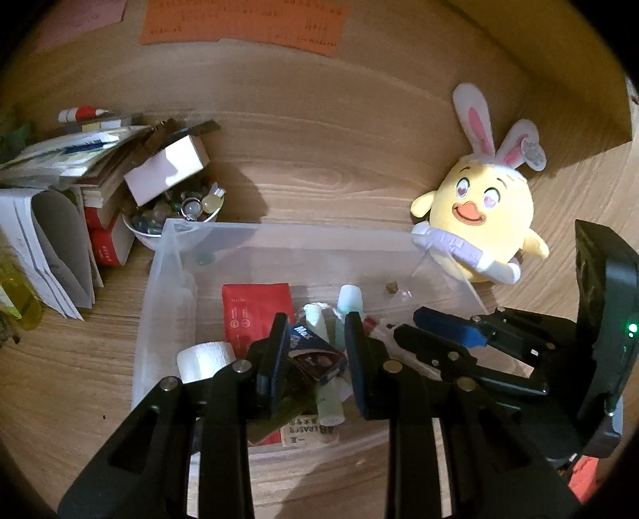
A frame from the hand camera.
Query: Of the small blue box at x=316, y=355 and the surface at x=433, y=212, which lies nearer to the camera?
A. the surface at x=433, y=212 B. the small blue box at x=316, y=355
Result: B
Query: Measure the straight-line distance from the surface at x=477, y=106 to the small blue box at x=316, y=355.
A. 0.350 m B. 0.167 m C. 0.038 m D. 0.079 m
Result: A
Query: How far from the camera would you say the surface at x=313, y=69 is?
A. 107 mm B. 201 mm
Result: B
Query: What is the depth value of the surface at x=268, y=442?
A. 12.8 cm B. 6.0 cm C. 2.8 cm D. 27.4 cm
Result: A
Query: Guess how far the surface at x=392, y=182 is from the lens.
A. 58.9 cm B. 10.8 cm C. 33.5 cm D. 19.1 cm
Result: C
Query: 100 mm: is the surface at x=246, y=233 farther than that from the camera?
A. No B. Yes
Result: B
